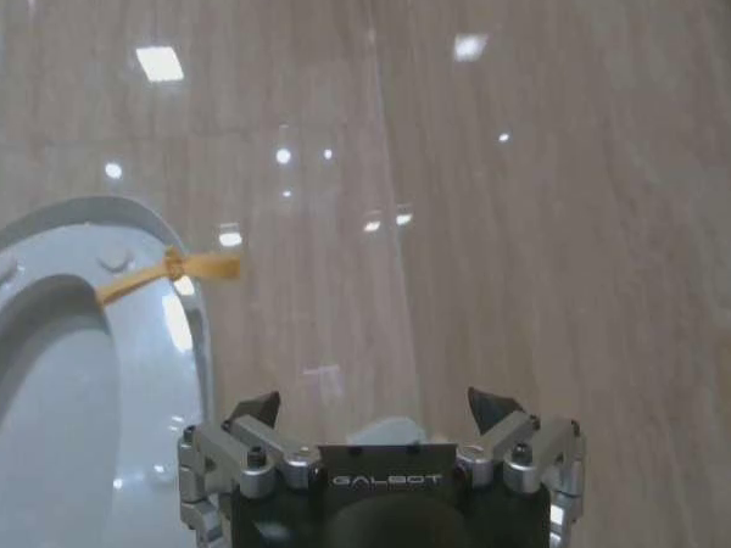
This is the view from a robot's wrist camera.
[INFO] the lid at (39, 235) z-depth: 0.44 m.
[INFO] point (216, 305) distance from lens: 0.72 m.
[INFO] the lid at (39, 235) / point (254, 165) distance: 0.40 m.
